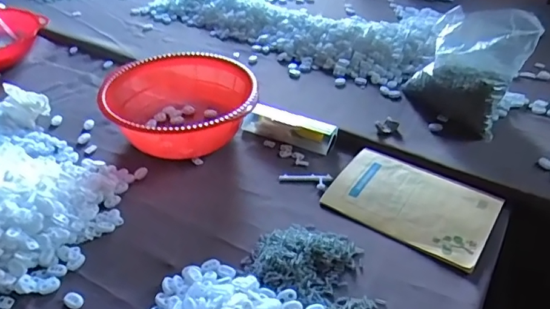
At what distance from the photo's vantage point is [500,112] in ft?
2.751

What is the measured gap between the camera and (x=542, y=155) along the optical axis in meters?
0.734

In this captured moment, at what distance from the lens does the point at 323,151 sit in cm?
75.6

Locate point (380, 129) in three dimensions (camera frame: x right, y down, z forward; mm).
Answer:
(171, -40, 770)

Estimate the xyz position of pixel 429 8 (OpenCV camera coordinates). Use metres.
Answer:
(0.414, -0.392, 1.271)

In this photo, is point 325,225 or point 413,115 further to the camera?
point 413,115

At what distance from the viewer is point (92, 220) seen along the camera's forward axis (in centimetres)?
61.6

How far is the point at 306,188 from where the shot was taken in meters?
0.689

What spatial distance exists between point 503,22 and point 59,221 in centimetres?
76.3

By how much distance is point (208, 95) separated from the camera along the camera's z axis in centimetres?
87.5

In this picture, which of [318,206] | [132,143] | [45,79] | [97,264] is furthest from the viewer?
[45,79]

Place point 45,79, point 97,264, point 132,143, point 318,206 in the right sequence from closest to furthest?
point 97,264
point 318,206
point 132,143
point 45,79

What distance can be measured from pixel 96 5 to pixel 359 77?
30.39 inches

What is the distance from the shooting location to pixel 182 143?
2.327ft

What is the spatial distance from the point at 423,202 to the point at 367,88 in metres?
0.331

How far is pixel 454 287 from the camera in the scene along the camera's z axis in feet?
1.796

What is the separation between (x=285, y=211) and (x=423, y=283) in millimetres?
195

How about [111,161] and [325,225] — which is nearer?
[325,225]

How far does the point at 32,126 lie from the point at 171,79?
0.249 m

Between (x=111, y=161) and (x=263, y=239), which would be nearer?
(x=263, y=239)

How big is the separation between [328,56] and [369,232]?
481 mm

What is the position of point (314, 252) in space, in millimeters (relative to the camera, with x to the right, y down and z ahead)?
(48, 119, 570)

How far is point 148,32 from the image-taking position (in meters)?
1.135
